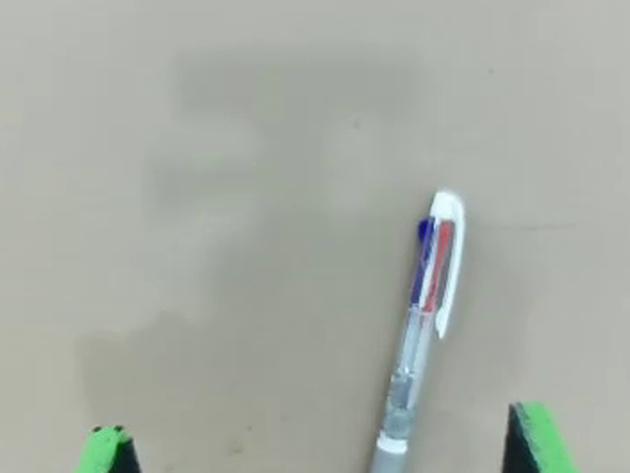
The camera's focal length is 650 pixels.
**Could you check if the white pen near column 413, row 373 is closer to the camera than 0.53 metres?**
yes

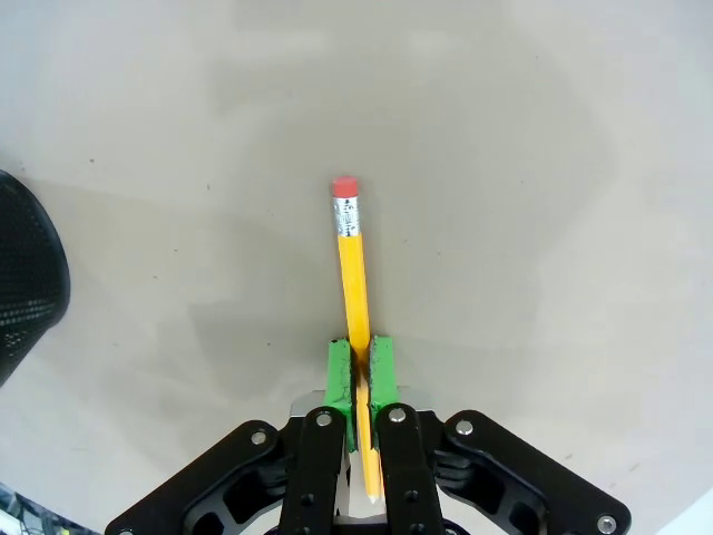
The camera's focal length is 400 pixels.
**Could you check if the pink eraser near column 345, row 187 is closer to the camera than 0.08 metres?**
no

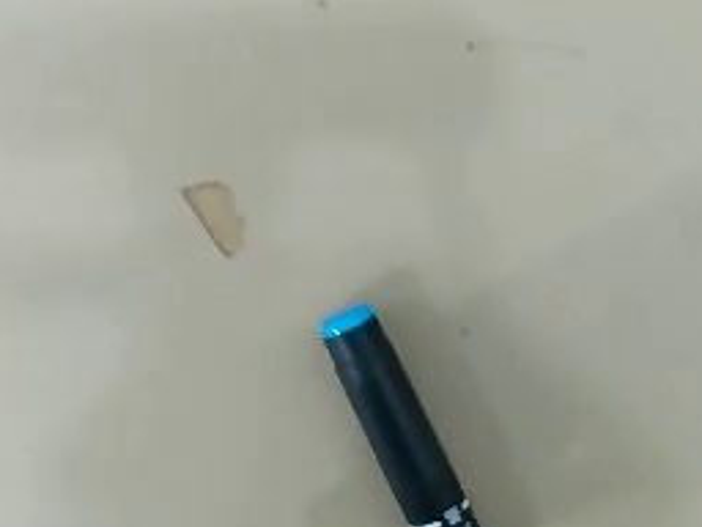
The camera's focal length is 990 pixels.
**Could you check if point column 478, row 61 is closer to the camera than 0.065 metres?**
no

